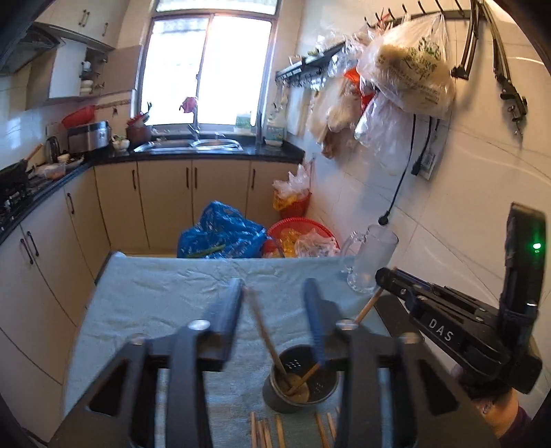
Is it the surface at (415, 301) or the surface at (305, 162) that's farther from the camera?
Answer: The surface at (305, 162).
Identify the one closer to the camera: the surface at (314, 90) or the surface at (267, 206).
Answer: The surface at (314, 90).
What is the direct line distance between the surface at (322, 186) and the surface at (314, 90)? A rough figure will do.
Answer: 24 inches.
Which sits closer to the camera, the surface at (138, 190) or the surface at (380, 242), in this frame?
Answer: The surface at (380, 242).
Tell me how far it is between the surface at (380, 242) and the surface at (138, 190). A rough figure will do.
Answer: 54 inches.
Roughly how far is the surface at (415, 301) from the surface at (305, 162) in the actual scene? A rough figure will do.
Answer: 51 inches.
